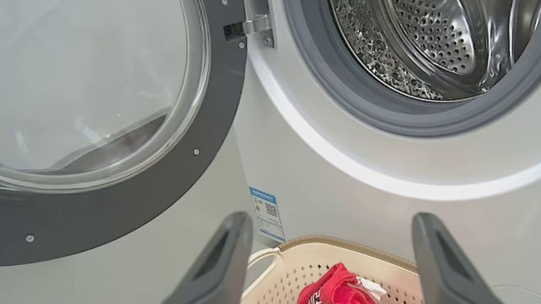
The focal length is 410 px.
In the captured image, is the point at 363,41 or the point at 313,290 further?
the point at 363,41

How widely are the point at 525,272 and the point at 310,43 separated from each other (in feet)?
1.240

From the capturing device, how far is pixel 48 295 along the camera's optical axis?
2.526ft

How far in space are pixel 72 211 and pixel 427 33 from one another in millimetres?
668

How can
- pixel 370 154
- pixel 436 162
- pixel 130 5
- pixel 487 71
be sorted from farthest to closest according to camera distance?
1. pixel 487 71
2. pixel 370 154
3. pixel 436 162
4. pixel 130 5

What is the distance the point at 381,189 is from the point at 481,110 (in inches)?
6.58

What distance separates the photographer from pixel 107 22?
0.408 m

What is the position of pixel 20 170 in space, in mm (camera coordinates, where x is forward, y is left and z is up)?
(368, 211, -16)

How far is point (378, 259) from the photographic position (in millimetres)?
528

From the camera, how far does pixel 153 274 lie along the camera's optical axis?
770 millimetres

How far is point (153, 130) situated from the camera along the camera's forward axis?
479 mm

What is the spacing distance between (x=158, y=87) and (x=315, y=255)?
307 mm

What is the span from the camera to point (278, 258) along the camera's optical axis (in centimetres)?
56.0

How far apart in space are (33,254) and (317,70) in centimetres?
38.0

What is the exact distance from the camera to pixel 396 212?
0.524m

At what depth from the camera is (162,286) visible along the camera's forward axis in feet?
2.423

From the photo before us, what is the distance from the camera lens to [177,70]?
1.569 ft

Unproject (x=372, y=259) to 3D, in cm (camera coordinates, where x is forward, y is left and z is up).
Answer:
(53.5, -13.7, -14.5)

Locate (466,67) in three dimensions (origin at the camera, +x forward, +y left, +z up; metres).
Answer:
(0.749, -0.368, 0.161)

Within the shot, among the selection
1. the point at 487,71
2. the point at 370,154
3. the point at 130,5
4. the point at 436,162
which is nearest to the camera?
the point at 130,5

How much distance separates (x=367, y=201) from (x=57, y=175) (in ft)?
1.200

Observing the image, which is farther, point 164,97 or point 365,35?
point 365,35

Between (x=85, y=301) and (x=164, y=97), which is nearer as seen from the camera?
(x=164, y=97)
